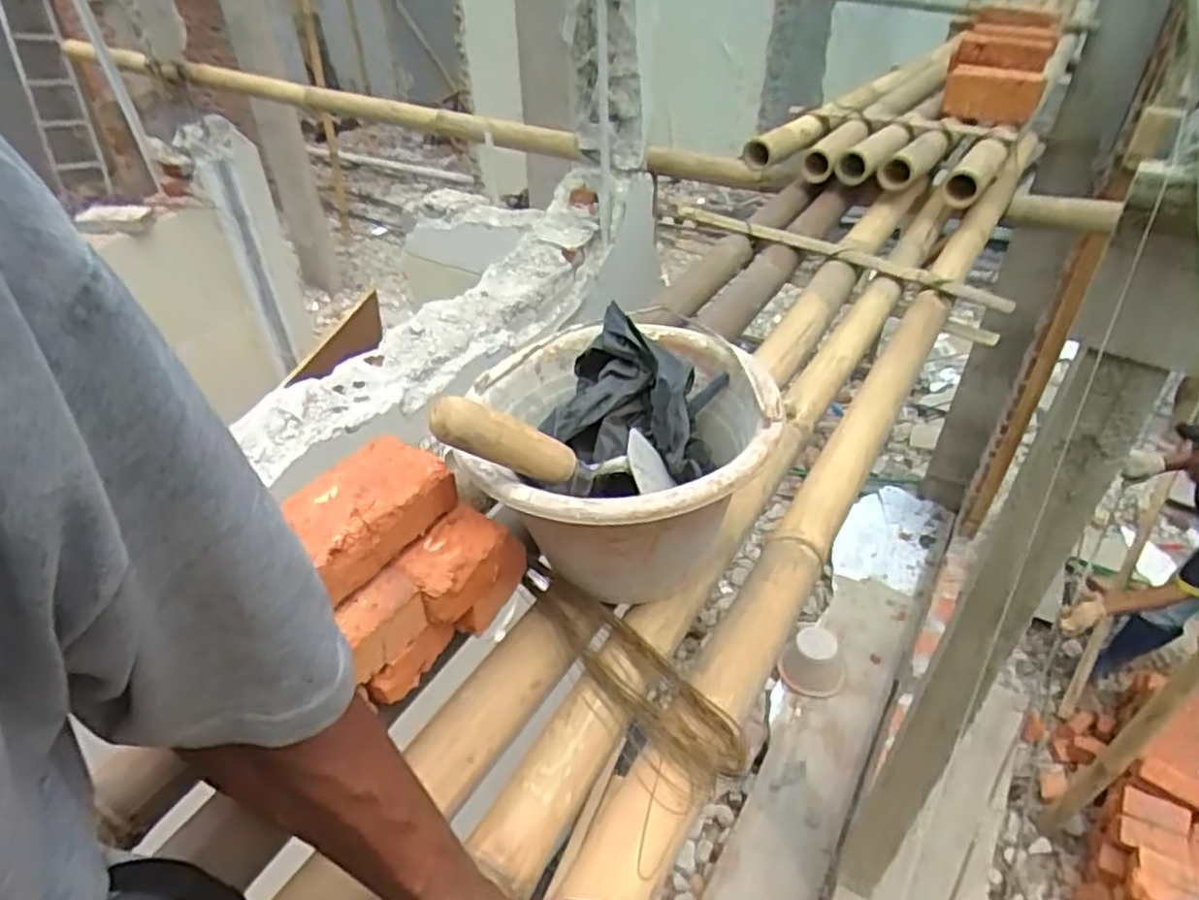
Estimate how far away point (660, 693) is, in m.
0.56
